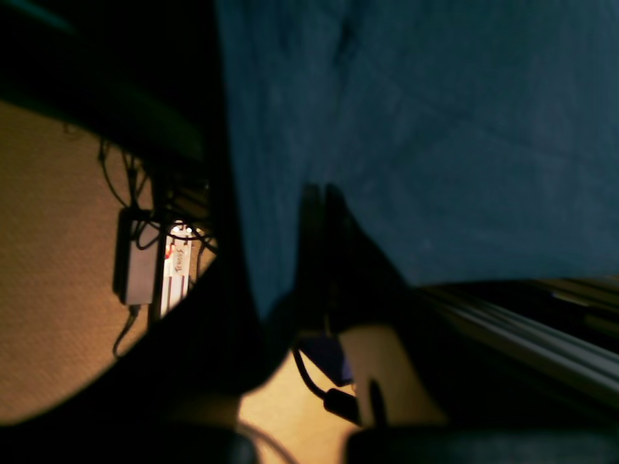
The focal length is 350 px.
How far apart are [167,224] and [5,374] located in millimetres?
467

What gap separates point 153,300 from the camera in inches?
32.67

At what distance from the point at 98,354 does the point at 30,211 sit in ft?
1.20

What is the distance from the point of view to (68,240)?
29.23 inches

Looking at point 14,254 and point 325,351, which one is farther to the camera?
point 14,254

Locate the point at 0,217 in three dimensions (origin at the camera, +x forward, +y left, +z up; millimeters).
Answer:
(670, 600, 28)

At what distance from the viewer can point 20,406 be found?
2.499 feet

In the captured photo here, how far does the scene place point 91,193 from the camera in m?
0.75

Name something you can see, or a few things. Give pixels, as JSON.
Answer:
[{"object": "T-shirt", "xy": [469, 129]}]

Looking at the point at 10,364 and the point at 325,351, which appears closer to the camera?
the point at 325,351

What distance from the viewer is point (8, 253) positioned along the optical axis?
0.69 meters

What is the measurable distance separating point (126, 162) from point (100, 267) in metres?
0.24

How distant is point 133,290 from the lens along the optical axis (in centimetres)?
79.7

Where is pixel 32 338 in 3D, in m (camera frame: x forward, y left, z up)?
(0.746, 0.599, -0.230)

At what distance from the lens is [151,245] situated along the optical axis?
798mm

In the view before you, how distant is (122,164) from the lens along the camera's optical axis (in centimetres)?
76.6

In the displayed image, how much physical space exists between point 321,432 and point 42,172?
4.196ft
